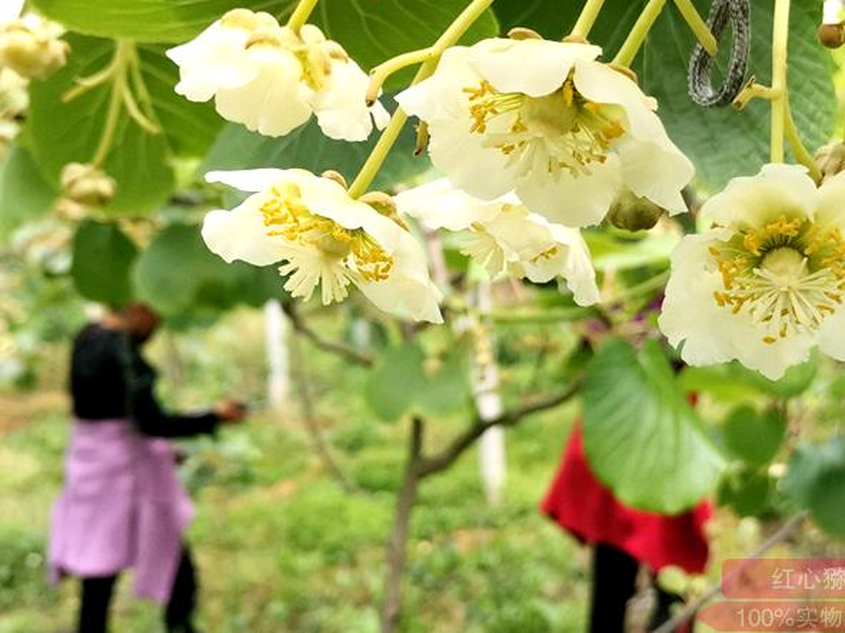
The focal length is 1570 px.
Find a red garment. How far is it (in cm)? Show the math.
Position in the image: (624, 520)
Edge pixels: (554, 482), (707, 559)
Size in pixels = √((707 − 554)² + (559 − 482)²) = 171 px
Real size ≈ 50.8 cm
Distance = focal length × real size ÷ size in pixels = 1570 × 50.8 ÷ 171 = 466.4 cm
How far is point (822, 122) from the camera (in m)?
1.82
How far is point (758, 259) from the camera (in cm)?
173.4
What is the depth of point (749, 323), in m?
1.73
